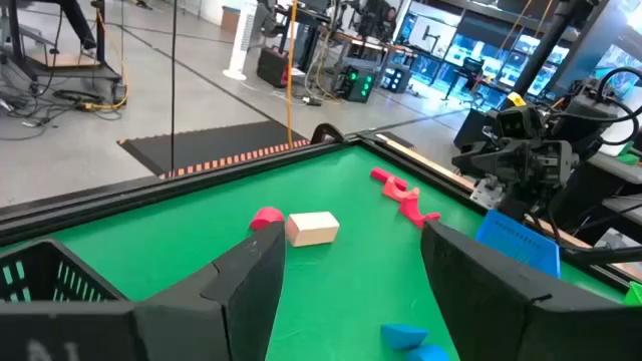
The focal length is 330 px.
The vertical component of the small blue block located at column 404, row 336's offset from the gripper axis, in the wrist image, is 7.2 inches down.
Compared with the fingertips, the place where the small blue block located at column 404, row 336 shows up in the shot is lower.
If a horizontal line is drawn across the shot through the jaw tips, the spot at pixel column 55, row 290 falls below it.
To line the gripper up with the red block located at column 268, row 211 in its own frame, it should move 3.1 inches to the left and 4.5 inches down.
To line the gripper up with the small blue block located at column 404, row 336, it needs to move 2.6 inches to the right.
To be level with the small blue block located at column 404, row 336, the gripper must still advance 5.5 inches.
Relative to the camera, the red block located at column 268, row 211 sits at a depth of 15.8 inches.
